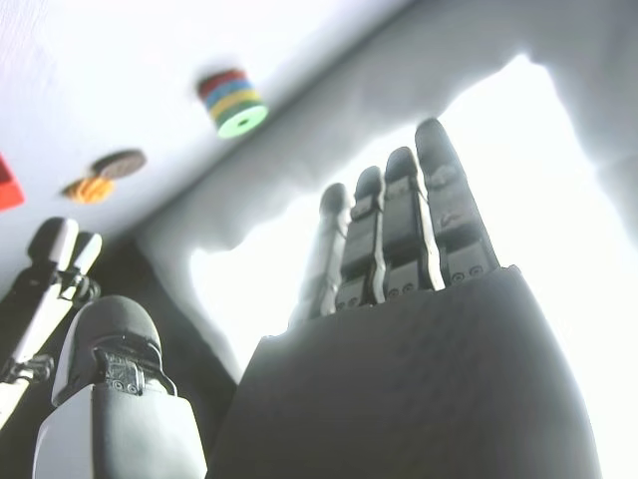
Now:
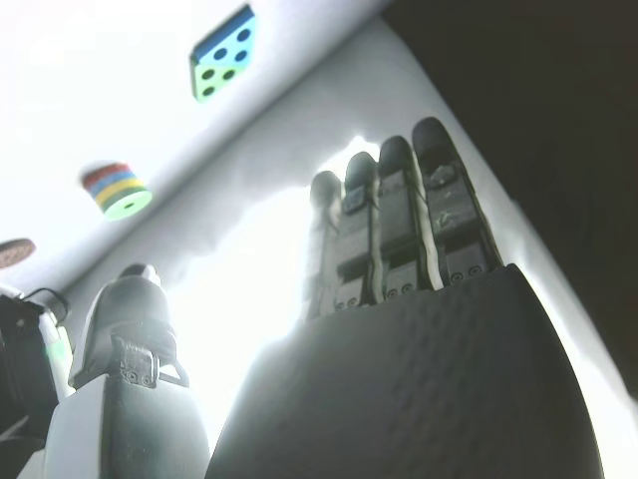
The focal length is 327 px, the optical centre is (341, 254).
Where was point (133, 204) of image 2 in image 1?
[247, 120]
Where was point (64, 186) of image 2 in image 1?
[179, 92]
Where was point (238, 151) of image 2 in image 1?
[359, 65]
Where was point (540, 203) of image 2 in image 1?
out of view
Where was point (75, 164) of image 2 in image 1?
[189, 64]
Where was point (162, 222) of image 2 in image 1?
[265, 144]
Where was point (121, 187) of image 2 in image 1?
[237, 99]
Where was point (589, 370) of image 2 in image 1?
out of view
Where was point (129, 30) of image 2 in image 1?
out of view
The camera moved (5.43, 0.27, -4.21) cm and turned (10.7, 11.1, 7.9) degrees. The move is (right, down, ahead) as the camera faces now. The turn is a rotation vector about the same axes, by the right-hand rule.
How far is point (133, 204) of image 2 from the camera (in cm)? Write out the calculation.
In image 1: (247, 120)
Lens distortion: small
Corrected for the turn = (247, 120) rotated by (-10.7, -11.1, -7.9) degrees = (167, 198)
Shift in x = 167 − 133 = 34 px
Pixels from centre = 167 − 341 = -174 px
Depth = (focal length × move right − pixels from centre × move ahead) ÷ shift = (327 × 5.43 − (-174) × (-4.21)) ÷ 34 = (1775.61 − 732.54) ÷ 34 = 1043.07 ÷ 34 = 30.7 cm
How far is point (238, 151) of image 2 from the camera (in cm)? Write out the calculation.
In image 1: (359, 65)
Lens distortion: small
Corrected for the turn = (359, 65) rotated by (-10.7, -11.1, -7.9) degrees = (276, 141)
Shift in x = 276 − 238 = 38 px
Pixels from centre = 276 − 341 = -65 px
Depth = (focal length × move right − pixels from centre × move ahead) ÷ shift = (327 × 5.43 − (-65) × (-4.21)) ÷ 38 = (1775.61 − 273.65) ÷ 38 = 1501.96 ÷ 38 = 39.5 cm
